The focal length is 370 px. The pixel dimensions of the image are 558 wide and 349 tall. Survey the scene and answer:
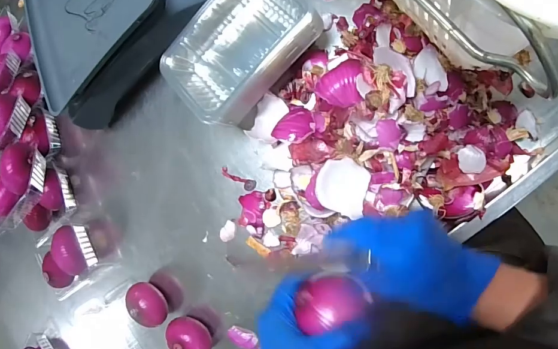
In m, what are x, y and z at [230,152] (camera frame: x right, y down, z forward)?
(-0.068, -0.031, 0.515)

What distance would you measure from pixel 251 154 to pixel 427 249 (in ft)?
0.975

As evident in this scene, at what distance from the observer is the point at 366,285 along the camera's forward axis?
1.028ft

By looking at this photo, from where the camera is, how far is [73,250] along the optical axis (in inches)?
22.85

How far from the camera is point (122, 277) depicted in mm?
619

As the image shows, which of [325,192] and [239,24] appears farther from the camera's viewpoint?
[239,24]

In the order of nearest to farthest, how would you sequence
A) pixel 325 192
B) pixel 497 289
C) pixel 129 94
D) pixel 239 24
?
pixel 497 289 → pixel 325 192 → pixel 239 24 → pixel 129 94

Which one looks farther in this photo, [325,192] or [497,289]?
[325,192]

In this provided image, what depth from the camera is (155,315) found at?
0.545 meters

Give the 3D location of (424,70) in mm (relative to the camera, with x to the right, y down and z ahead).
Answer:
(158, -118, 377)

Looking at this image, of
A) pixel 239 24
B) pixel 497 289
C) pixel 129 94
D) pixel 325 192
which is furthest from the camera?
pixel 129 94

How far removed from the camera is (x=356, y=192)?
15.74 inches

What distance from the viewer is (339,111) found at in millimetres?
408

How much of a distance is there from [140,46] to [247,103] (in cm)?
18.3

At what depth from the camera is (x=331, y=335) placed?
11.00 inches

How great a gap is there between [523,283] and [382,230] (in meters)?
0.132

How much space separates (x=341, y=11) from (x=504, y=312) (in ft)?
1.330

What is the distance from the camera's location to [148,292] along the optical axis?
1.763 ft

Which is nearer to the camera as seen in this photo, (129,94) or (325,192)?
(325,192)

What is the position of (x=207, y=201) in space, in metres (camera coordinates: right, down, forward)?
(-0.106, 0.039, 0.532)

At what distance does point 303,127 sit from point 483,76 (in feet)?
0.727

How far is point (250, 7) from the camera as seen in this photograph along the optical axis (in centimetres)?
44.6

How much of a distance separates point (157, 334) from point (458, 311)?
1.750 ft
